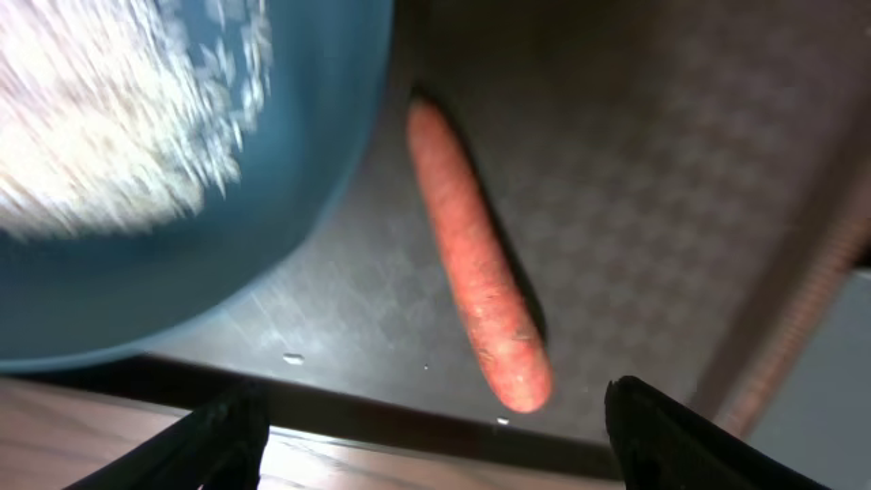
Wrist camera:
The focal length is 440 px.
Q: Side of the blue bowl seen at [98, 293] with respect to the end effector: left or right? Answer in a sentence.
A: For alignment with the blue bowl seen at [98, 293], the direction of travel is left.
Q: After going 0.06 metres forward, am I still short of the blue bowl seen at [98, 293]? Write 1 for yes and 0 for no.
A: 0
